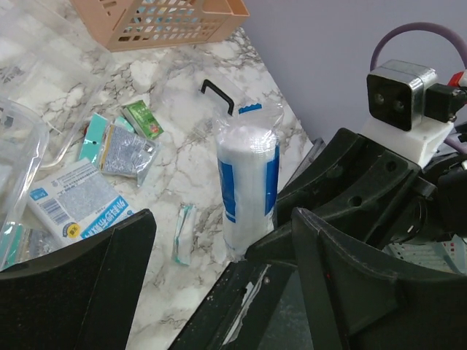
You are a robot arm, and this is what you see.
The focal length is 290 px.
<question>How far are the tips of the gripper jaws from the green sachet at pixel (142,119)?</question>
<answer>31.1 cm</answer>
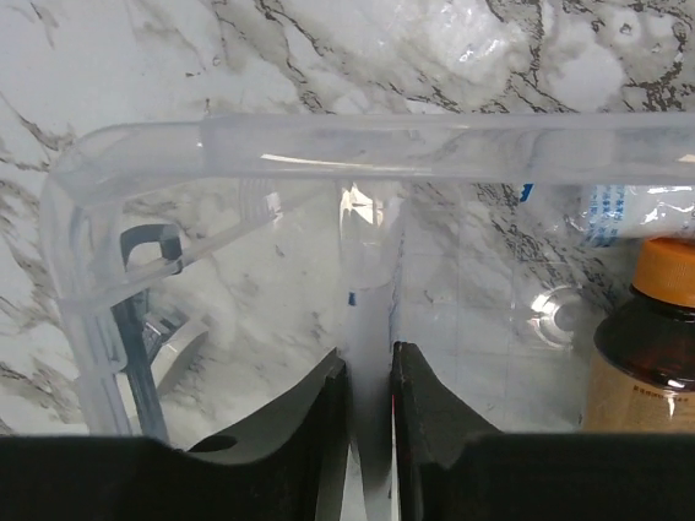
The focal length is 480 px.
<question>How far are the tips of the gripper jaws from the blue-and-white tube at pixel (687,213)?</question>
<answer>10.2 cm</answer>
